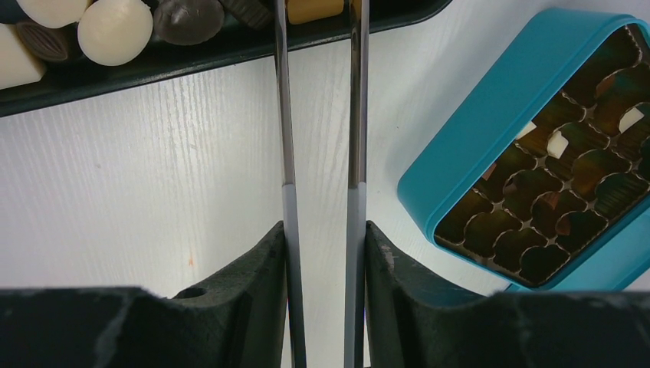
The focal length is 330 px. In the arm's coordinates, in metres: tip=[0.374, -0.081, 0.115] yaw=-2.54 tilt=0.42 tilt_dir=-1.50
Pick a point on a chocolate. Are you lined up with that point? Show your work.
Chocolate: pixel (188, 19)
Spot straight below the gripper: (294, 141)
Offset right in the image ≈ -0.052 m
Offset up in the image ≈ 0.081 m
Image right, in the arm's axes = (cos(yaw), sin(yaw)) = (cos(-2.54), sin(-2.54)) = (-0.824, -0.566)
Image up, in the arm's axes = (-sin(yaw), cos(yaw)) = (0.566, -0.824)
Move = offset right × image right + offset up × image up = -0.052 × (-0.824, -0.566) + 0.081 × (0.566, -0.824) = (0.089, -0.037) m
Target = tip + move = (0.374, -0.081) + (0.089, -0.037) = (0.463, -0.118) m
Distance to move = √(0.089² + (-0.037)²) = 0.096 m
Lined up (within 0.02 m)? 0.096 ≥ 0.02, so no
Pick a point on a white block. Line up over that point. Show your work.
White block: pixel (21, 67)
Spot straight below the gripper: (294, 141)
Offset right in the image ≈ -0.136 m
Offset up in the image ≈ 0.061 m
Image right, in the arm's axes = (cos(yaw), sin(yaw)) = (cos(-2.54), sin(-2.54)) = (-0.824, -0.566)
Image up, in the arm's axes = (-sin(yaw), cos(yaw)) = (0.566, -0.824)
Move = offset right × image right + offset up × image up = -0.136 × (-0.824, -0.566) + 0.061 × (0.566, -0.824) = (0.147, 0.027) m
Target = tip + move = (0.374, -0.081) + (0.147, 0.027) = (0.521, -0.054) m
Distance to move = √(0.147² + 0.027²) = 0.149 m
Lined up before the move (within 0.02 m)? 0.149 ≥ 0.02, so no
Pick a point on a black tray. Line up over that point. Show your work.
Black tray: pixel (82, 80)
Spot straight below the gripper: (294, 141)
Offset right in the image ≈ -0.111 m
Offset up in the image ≈ 0.053 m
Image right, in the arm's axes = (cos(yaw), sin(yaw)) = (cos(-2.54), sin(-2.54)) = (-0.824, -0.566)
Image up, in the arm's axes = (-sin(yaw), cos(yaw)) = (0.566, -0.824)
Move = offset right × image right + offset up × image up = -0.111 × (-0.824, -0.566) + 0.053 × (0.566, -0.824) = (0.121, 0.019) m
Target = tip + move = (0.374, -0.081) + (0.121, 0.019) = (0.495, -0.062) m
Distance to move = √(0.121² + 0.019²) = 0.122 m
Lined up before the move (within 0.02 m)? 0.122 ≥ 0.02, so no
